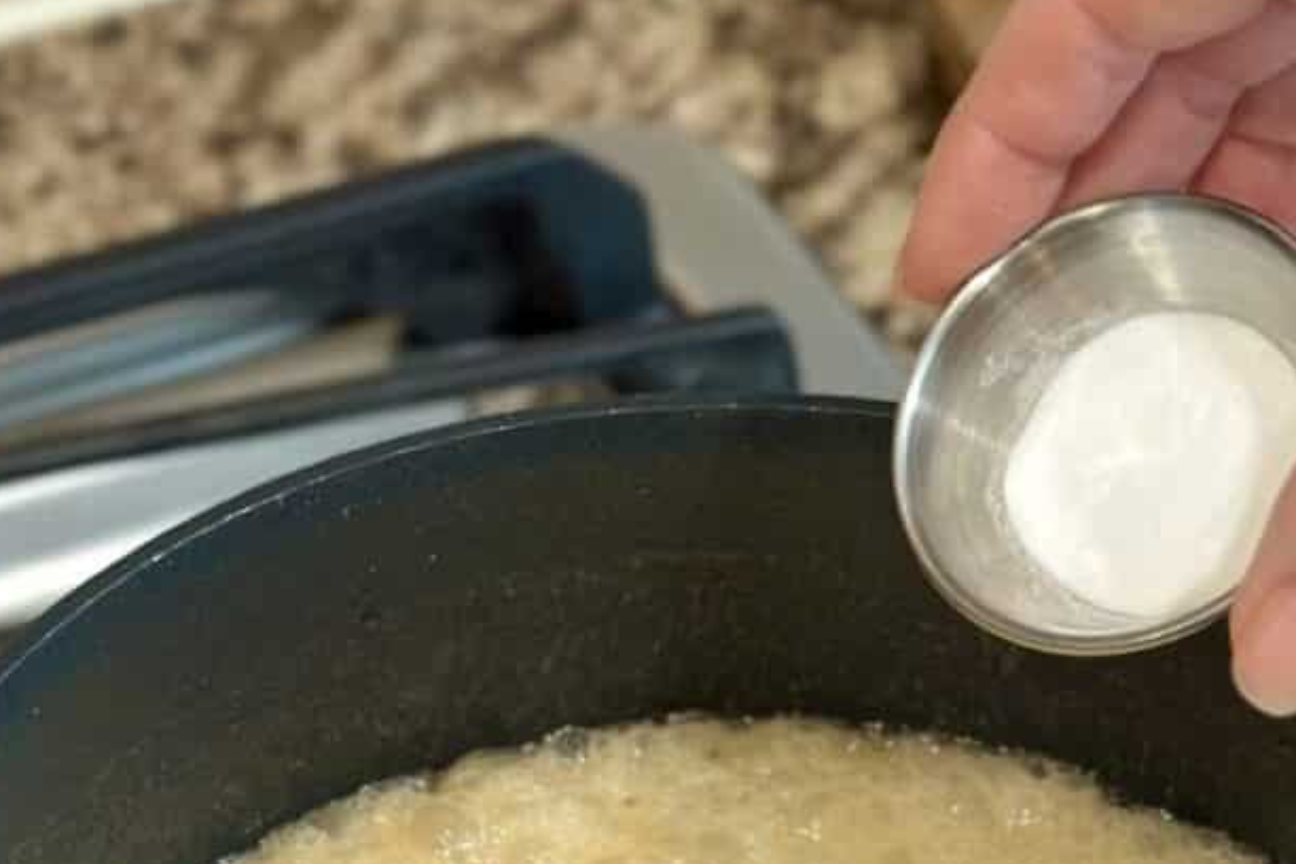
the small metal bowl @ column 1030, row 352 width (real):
6 centimetres
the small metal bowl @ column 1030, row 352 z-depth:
60 centimetres
